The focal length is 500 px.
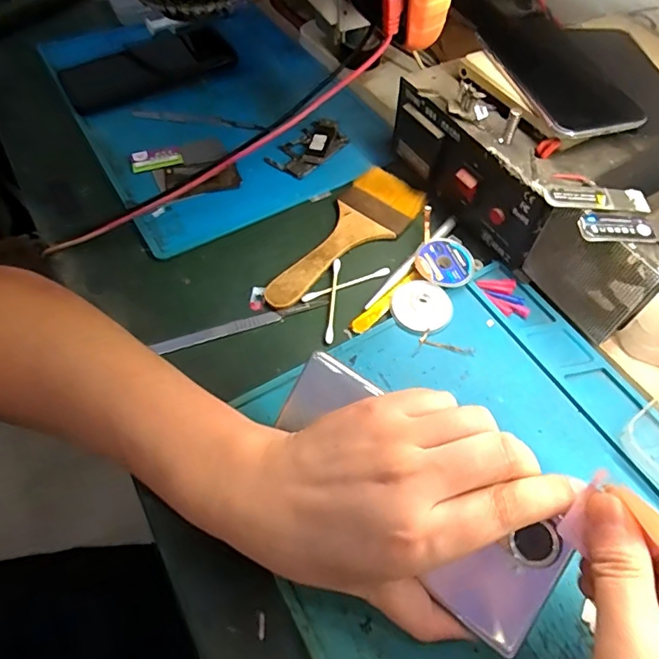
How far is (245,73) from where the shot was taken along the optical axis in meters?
0.49

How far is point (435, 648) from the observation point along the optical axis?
258 mm

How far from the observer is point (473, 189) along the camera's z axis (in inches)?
13.87

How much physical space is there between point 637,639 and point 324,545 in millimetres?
121

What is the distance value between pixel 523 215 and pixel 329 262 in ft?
0.48

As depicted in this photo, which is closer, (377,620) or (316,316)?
(377,620)

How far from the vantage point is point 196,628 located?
26.5 centimetres

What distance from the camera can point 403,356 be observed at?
341 mm

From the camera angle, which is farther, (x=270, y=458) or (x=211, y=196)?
(x=211, y=196)

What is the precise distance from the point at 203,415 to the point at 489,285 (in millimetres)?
222

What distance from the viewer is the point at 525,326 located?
346 millimetres

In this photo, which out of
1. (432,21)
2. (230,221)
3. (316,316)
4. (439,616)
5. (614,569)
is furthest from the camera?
(230,221)

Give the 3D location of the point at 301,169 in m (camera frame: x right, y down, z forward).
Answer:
(-0.024, -0.143, 0.429)

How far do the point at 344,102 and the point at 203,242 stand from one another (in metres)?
0.19

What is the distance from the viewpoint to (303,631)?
261mm

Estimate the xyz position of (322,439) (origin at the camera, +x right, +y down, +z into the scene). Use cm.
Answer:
(-0.2, 5.1, 24.5)

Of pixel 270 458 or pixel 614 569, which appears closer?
pixel 614 569

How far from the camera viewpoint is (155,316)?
1.187 feet

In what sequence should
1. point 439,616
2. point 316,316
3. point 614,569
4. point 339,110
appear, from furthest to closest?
point 339,110 > point 316,316 > point 439,616 > point 614,569

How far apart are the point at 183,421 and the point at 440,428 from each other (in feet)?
0.41

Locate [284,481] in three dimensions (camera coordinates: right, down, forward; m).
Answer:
(-0.020, 0.069, 0.240)

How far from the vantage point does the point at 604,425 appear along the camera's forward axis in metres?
0.31

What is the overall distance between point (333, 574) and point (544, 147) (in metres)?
0.29
